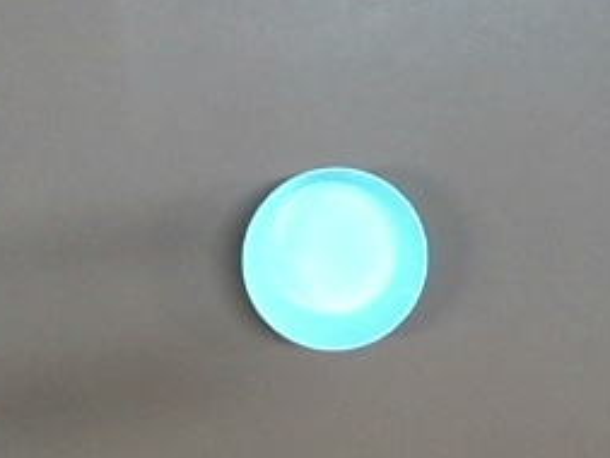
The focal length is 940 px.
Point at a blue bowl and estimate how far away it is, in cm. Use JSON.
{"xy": [333, 259], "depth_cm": 63.8}
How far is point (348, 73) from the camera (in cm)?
62.2
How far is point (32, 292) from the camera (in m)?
0.64
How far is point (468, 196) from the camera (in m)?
0.64
